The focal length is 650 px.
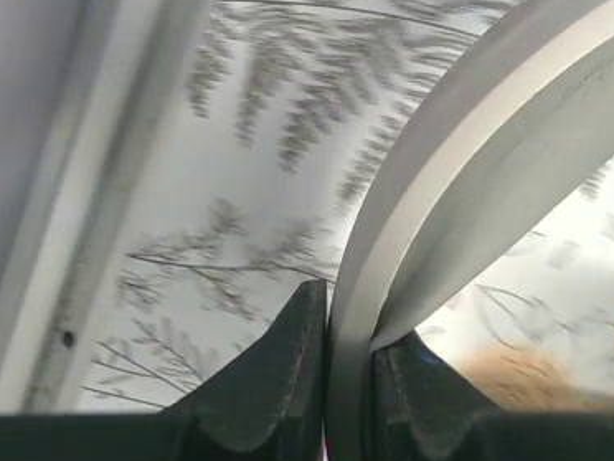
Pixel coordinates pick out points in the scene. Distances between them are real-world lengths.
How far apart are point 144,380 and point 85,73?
86mm

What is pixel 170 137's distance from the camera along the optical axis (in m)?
0.163

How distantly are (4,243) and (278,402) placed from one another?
0.124 meters

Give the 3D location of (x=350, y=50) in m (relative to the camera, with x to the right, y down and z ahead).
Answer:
(0.011, -0.043, 0.155)

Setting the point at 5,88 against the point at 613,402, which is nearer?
the point at 5,88

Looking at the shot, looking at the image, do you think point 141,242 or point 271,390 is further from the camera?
point 141,242

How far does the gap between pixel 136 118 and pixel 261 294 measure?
0.186ft

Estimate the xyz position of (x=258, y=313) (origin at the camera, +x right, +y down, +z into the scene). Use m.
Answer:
(-0.013, 0.023, 0.181)

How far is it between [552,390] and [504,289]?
3.9 centimetres

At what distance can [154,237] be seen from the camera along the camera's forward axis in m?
0.173

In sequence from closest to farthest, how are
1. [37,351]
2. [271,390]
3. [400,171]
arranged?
[271,390] < [400,171] < [37,351]

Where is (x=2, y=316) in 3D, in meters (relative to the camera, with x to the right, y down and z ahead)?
(-0.086, 0.024, 0.189)

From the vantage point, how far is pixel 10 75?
145 millimetres

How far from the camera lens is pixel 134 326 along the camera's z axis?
0.601 ft

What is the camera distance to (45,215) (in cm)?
17.7

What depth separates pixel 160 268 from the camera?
0.177 metres

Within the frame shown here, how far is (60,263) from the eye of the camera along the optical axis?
0.182 meters

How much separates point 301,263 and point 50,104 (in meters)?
0.074

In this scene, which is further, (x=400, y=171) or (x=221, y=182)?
(x=221, y=182)

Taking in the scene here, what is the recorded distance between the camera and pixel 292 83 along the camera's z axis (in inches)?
6.24

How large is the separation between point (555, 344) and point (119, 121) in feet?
0.448

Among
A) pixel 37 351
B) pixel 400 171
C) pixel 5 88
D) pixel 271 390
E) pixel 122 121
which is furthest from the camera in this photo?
pixel 37 351

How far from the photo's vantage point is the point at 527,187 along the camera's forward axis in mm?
117
